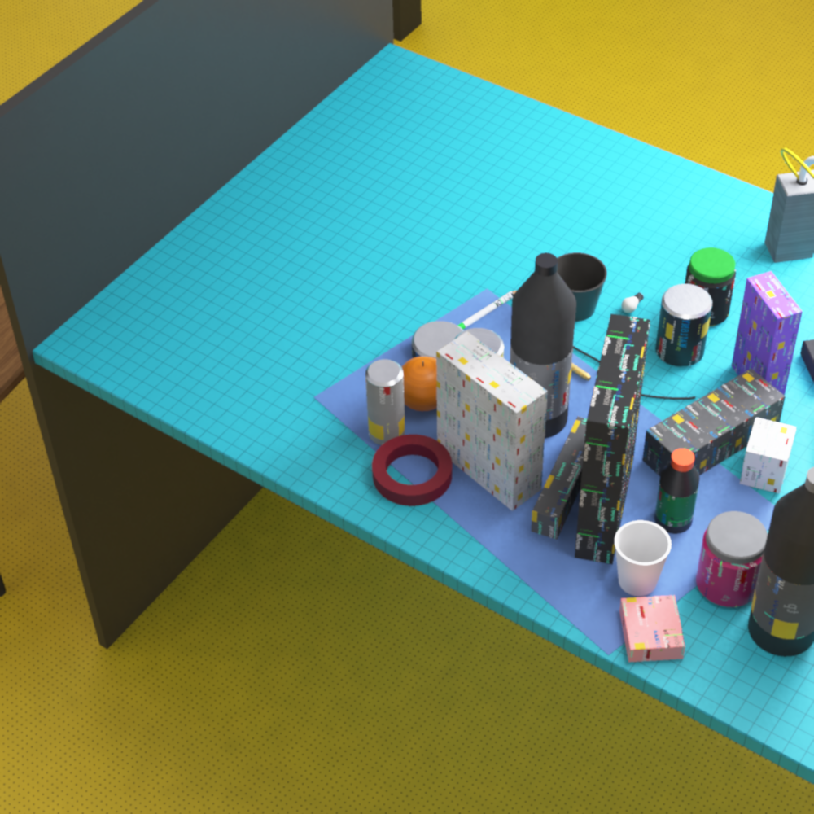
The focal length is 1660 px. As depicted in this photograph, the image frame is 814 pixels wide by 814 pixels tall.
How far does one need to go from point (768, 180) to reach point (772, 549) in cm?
216.2

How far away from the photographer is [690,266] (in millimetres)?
2511

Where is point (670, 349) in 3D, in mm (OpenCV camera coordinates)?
(393, -86, 2487)

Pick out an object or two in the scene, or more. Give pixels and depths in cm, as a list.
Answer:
- bottle (677, 492): 223.2 cm
- box (768, 455): 229.4 cm

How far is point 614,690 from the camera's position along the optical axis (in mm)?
3061

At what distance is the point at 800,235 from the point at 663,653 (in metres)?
0.812

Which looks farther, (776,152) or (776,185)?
(776,152)

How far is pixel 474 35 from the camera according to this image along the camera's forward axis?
4.458 meters

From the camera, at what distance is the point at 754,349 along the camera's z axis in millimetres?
2419

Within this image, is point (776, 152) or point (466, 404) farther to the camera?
point (776, 152)

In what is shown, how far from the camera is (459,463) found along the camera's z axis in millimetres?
2376

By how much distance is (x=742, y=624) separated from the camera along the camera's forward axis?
2193 millimetres

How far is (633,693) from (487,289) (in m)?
0.877

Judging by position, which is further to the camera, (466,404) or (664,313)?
(664,313)

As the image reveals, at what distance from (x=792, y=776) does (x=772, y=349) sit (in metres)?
0.941

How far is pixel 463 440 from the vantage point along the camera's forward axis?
233.1 cm

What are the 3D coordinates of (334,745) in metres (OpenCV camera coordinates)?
(-0.131, 0.609, 2.996)

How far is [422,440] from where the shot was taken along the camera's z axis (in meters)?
2.389
